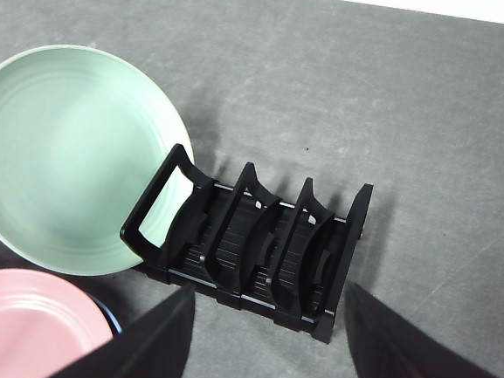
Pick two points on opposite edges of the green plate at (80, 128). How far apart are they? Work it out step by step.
Actual size ~ 19.5 cm
Opposite edges: (86, 48), (86, 274)
Apparent size = 274 - 48 = 226 px
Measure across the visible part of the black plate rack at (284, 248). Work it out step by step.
Actual size ~ 18.5 cm
Opposite edges: (137, 201), (349, 264)
Apparent size = sqrt((349 - 137)**2 + (264 - 201)**2) = 221 px
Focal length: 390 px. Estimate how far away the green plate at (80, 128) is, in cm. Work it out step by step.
Depth = focal length * actual size / apparent size = 390 * 19.5 / 226 = 33.7 cm
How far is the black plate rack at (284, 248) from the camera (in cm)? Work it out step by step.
Depth = focal length * actual size / apparent size = 390 * 18.5 / 221 = 32.6 cm
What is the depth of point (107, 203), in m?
0.37
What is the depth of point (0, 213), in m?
0.30
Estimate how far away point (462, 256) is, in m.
0.37
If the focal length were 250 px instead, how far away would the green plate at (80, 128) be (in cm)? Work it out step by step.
Depth = focal length * actual size / apparent size = 250 * 19.5 / 226 = 21.6 cm
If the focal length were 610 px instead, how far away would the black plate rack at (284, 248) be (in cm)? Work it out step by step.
Depth = focal length * actual size / apparent size = 610 * 18.5 / 221 = 51.1 cm
